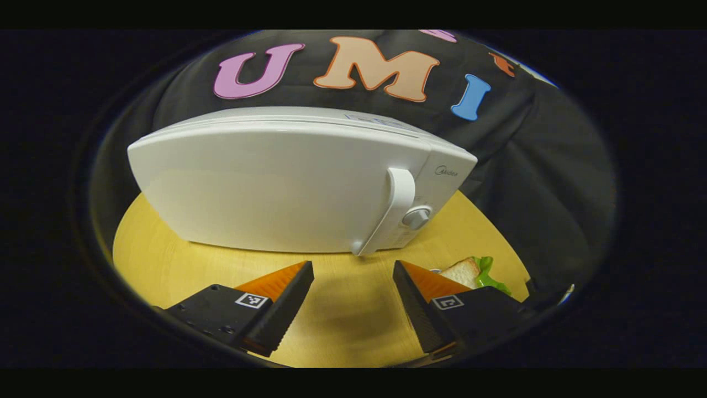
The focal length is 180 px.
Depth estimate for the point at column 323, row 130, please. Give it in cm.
About 11.9 cm from the camera.

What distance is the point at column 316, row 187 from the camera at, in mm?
It's about 158 mm away.

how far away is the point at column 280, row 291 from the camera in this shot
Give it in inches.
Depth: 3.6 in.

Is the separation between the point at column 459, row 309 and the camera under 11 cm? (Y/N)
Y.

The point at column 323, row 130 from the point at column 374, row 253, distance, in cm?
Estimated: 24.8 cm.

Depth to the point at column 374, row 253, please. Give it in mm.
Roughly 298 mm from the viewpoint.

